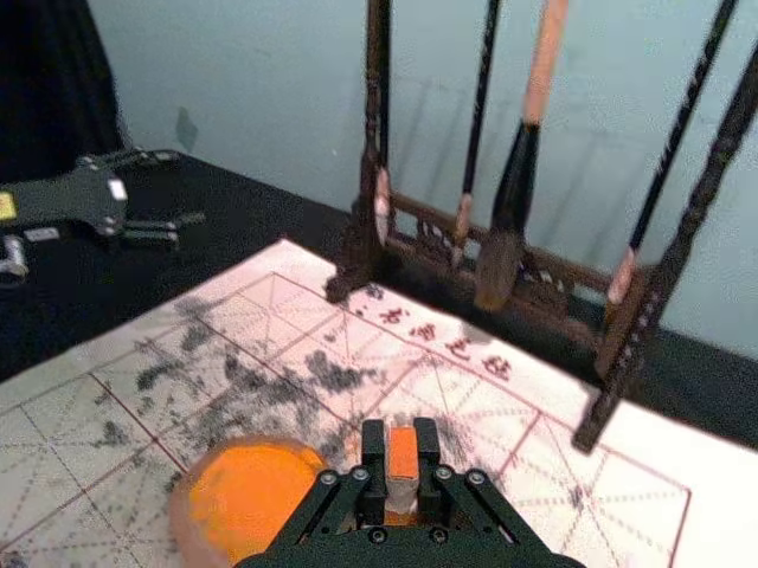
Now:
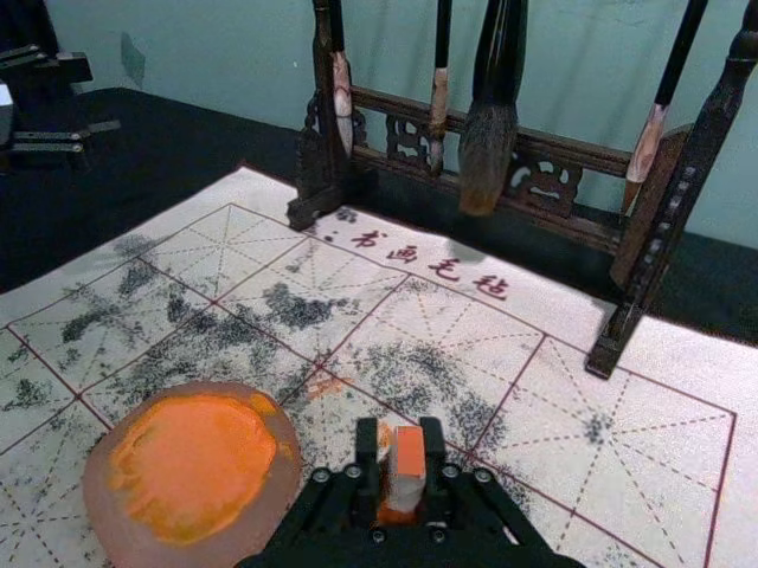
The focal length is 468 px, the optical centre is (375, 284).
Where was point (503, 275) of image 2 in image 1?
[507, 357]
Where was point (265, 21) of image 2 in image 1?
[313, 117]
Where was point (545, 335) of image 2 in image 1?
[540, 413]
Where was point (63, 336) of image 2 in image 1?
[137, 385]
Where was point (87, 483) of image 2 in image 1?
[171, 513]
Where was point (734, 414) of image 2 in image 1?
[690, 492]
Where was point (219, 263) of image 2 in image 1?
[267, 328]
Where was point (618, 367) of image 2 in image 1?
[599, 444]
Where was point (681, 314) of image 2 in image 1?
[653, 402]
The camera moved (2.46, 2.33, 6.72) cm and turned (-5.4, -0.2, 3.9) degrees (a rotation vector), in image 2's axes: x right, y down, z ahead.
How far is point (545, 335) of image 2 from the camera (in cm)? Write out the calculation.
Match in image 1: (540, 413)
Lens distortion: small
Without the rotation = (540, 413) rotated by (5.4, 0.2, -3.9) degrees = (545, 356)
Parallax in y = 356 - 335 = 21 px
Pixels from centre = 356 - 284 = 72 px
Depth = (focal length × move down - pixels from centre × move ahead) / parallax = (468 × 2.33 - 72 × 6.72) / 21 = (1090.44 - 483.84) / 21 = 606.6 / 21 = 28.9 cm
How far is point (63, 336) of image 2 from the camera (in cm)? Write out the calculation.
Match in image 1: (137, 385)
Lens distortion: small
Without the rotation = (137, 385) rotated by (5.4, 0.2, -3.9) degrees = (149, 355)
Parallax in x = 149 - 63 = 86 px
Pixels from centre = 149 - 375 = -226 px
Depth = (focal length × move right - pixels from centre × move ahead) / parallax = (468 × 2.46 - (-226) × 6.72) / 86 = (1151.28 - (-1518.72)) / 86 = 2670 / 86 = 31.0 cm
